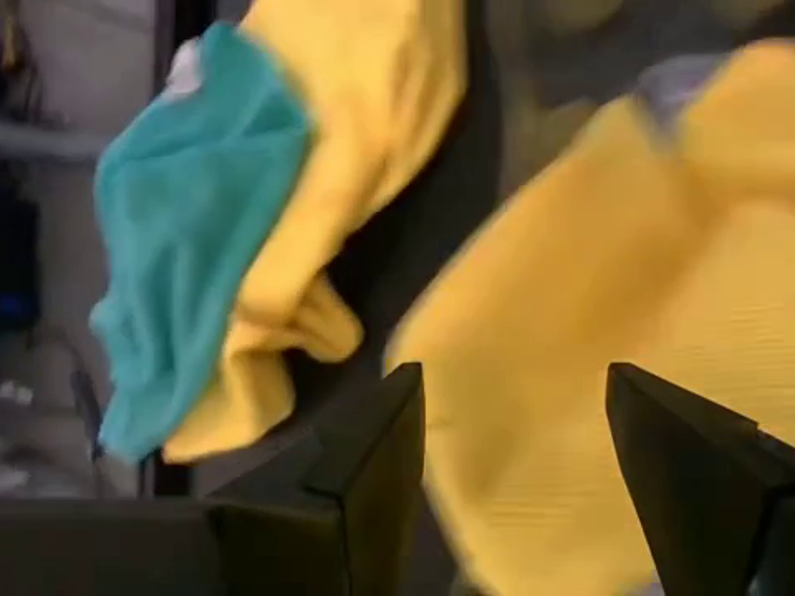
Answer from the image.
The yellow towel at <766, 298> lies to the gripper's right.
The forward distance from the fingertips along the tool axis to the yellow towel at <766, 298> is 2.4 inches.
